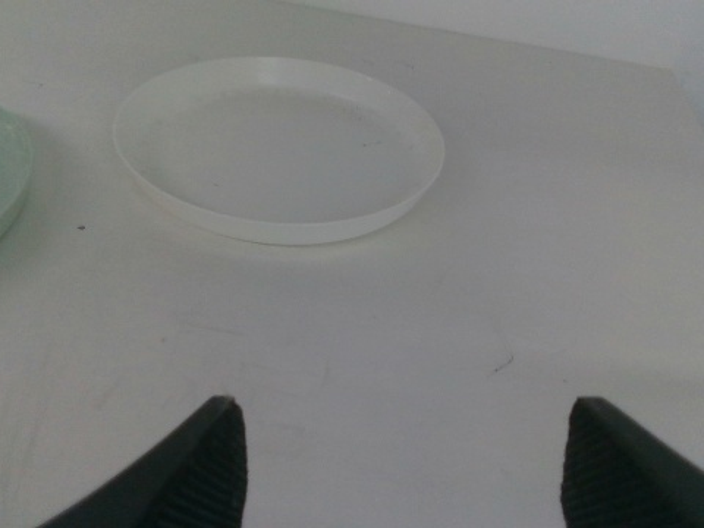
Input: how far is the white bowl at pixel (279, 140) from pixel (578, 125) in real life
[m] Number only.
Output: 0.221
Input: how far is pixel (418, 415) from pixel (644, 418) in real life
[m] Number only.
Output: 0.100
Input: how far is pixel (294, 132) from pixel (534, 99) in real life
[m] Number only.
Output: 0.198
